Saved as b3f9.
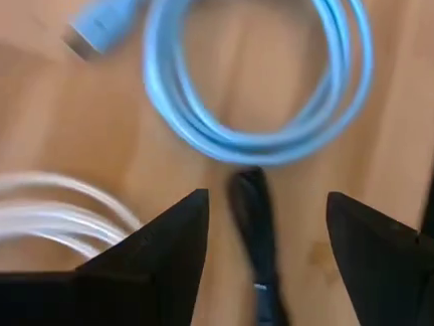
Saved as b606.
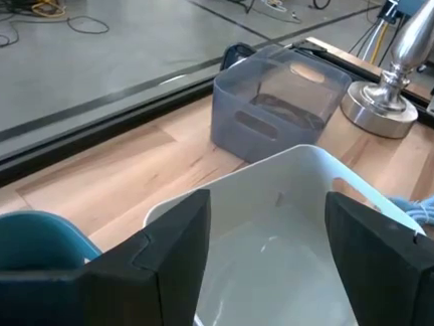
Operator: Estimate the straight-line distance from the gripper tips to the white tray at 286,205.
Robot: 0.251 m
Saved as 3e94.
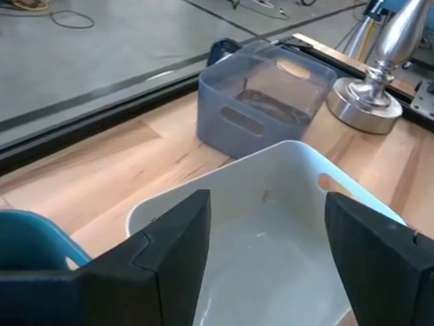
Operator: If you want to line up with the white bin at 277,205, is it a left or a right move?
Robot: right
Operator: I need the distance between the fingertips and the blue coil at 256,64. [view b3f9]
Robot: 0.121 m
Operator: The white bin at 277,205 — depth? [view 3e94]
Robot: 0.356 m
